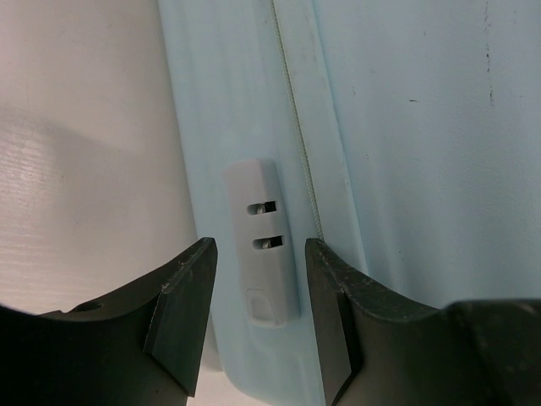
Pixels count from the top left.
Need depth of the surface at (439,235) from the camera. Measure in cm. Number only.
11.3
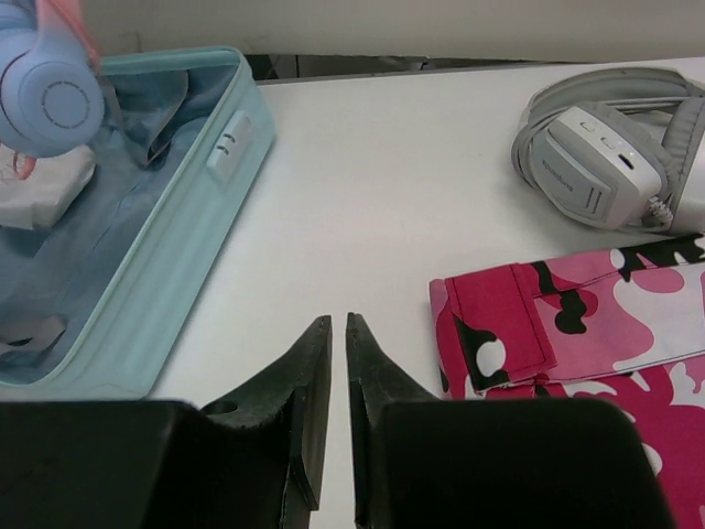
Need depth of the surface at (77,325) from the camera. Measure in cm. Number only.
48.6
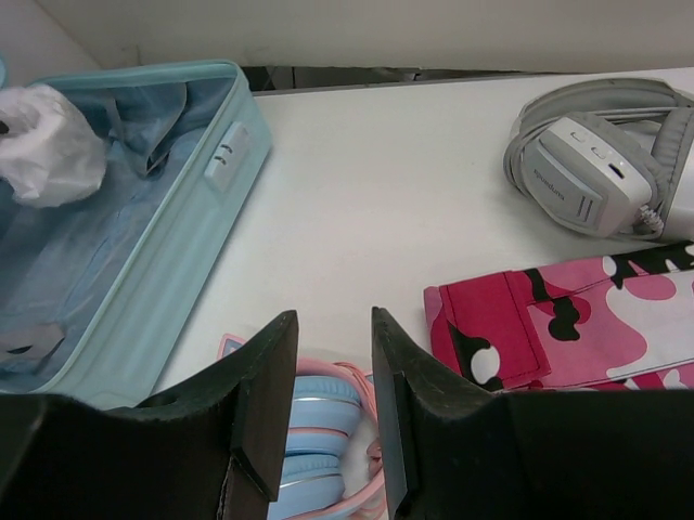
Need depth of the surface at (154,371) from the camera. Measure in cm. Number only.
42.7
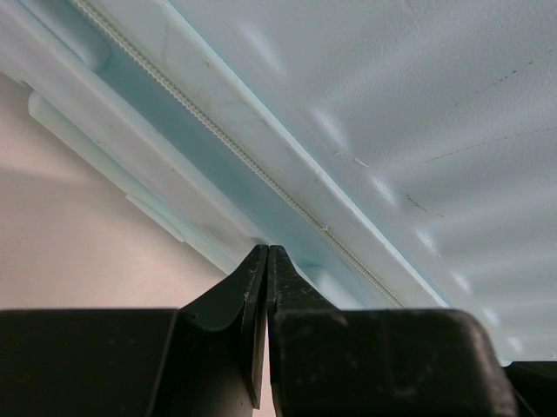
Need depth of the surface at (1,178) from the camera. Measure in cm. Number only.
16.4
